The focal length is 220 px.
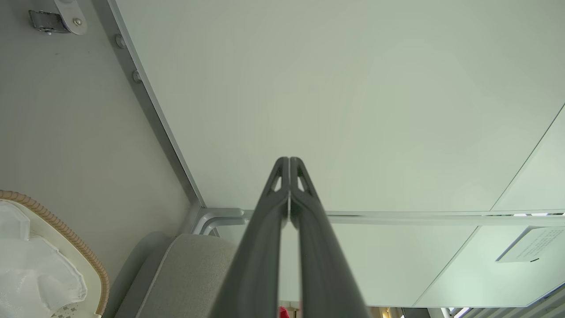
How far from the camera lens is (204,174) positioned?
760 millimetres

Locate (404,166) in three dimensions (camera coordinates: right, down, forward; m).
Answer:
(0.379, 0.044, 0.671)

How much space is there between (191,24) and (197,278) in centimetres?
62.3

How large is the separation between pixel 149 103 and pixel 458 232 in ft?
3.990

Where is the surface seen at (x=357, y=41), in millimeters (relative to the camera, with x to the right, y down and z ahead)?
(164, -246, 472)

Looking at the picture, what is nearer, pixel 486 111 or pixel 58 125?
pixel 58 125

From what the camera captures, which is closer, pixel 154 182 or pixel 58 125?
pixel 58 125

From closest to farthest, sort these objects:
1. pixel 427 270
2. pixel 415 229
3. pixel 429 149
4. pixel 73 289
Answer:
pixel 73 289 → pixel 429 149 → pixel 415 229 → pixel 427 270

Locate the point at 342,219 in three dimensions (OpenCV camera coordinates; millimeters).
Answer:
(237, 266, 850)

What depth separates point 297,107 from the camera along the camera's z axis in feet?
1.913

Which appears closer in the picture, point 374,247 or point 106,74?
point 106,74

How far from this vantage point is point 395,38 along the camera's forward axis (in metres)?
0.461

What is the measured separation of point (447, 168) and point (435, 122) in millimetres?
190

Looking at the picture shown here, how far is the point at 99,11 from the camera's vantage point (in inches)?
19.74

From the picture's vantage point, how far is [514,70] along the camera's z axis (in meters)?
0.471

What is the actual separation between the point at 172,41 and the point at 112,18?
7.66 inches

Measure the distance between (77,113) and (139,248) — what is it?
1.329 ft

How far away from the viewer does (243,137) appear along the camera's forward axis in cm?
65.4

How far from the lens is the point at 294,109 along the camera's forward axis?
58.7 centimetres

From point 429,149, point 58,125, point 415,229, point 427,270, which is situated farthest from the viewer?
point 427,270

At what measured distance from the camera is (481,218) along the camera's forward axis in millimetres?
761

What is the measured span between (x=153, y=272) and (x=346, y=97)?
2.321 feet

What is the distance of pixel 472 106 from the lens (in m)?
0.532
